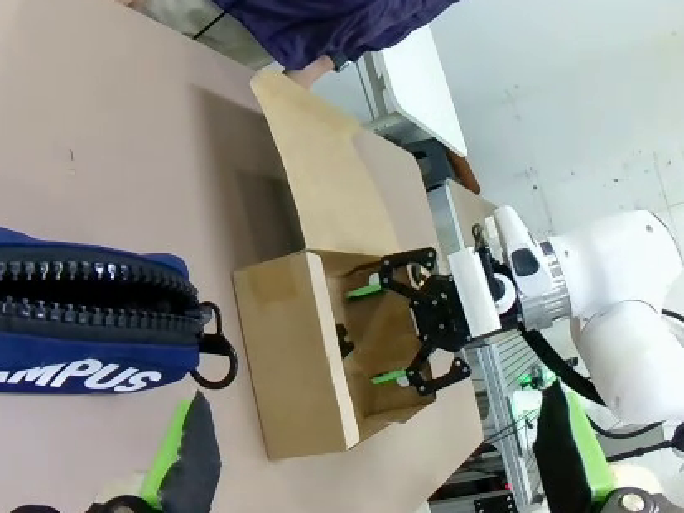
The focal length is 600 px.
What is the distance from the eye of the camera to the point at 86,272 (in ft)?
0.92

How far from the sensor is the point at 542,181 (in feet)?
10.98

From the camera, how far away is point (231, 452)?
0.50 metres

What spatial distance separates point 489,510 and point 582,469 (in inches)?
82.67

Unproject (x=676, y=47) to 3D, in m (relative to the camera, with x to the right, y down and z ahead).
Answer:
(1.974, -1.208, 2.989)

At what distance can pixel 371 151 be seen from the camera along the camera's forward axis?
3.231 feet

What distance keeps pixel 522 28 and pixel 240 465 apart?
8.946 ft

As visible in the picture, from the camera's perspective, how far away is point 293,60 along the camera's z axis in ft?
2.48

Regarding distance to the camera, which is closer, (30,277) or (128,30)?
(30,277)

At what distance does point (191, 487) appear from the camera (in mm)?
130

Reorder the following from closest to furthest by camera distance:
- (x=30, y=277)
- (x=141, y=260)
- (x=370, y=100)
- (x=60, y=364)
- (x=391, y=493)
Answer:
(x=30, y=277) < (x=60, y=364) < (x=141, y=260) < (x=391, y=493) < (x=370, y=100)

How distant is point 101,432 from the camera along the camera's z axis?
1.256ft

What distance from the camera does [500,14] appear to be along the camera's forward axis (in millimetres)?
2552

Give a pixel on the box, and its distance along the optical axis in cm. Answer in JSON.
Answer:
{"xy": [298, 383], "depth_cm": 52.9}

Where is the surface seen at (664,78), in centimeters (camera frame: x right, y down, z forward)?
(188.6, -101.5, 303.0)

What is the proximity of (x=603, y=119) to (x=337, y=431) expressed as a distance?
322.6cm

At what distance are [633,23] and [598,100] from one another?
0.54 metres

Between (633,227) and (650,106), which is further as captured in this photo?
(650,106)
